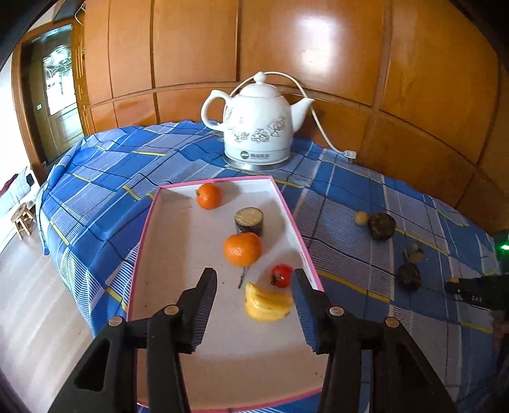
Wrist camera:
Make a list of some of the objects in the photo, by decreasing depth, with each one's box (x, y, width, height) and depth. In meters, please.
white electric kettle: [201, 72, 113, 94], 0.322 m
small beige ball: [354, 211, 15, 15], 0.272 m
cut eggplant piece: [235, 207, 28, 29], 0.240 m
red tomato: [271, 264, 23, 24], 0.189 m
yellow banana: [245, 283, 48, 39], 0.160 m
white shallow box: [128, 176, 199, 235], 0.143 m

